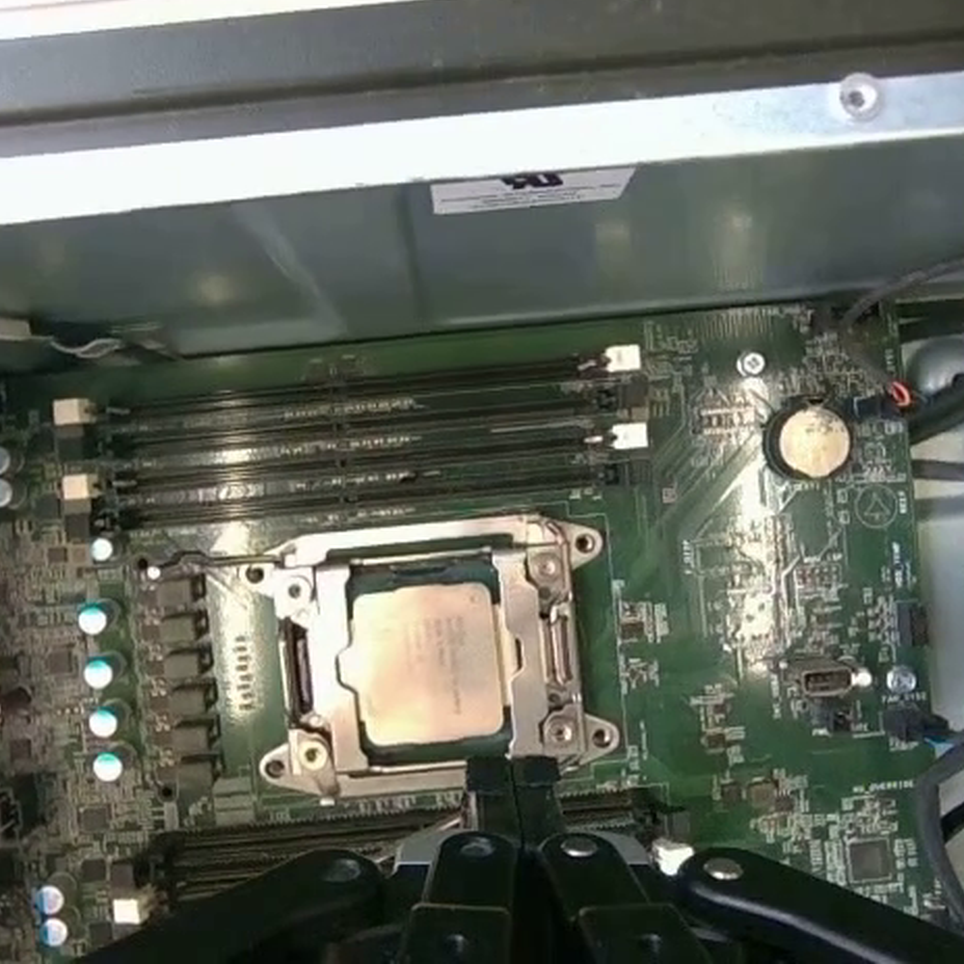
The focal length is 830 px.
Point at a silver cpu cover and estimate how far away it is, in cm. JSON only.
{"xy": [429, 632], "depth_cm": 22.7}
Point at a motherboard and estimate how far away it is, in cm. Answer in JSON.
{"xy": [210, 609], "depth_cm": 23.4}
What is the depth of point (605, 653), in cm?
23.5
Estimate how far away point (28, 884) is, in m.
0.234
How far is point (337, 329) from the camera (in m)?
0.218
